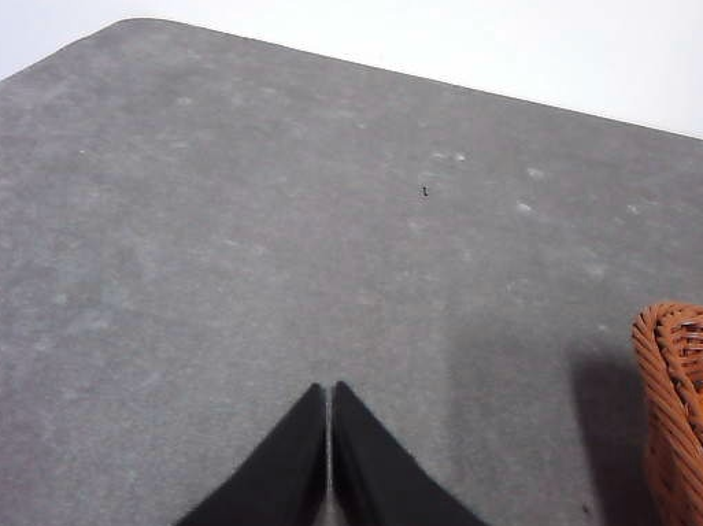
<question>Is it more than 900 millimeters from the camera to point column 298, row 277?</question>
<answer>Nope</answer>
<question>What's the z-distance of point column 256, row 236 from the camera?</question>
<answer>38.6 centimeters</answer>
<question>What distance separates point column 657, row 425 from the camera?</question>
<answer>24.1 centimeters</answer>
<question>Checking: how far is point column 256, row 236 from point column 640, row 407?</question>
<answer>23.4 centimeters</answer>
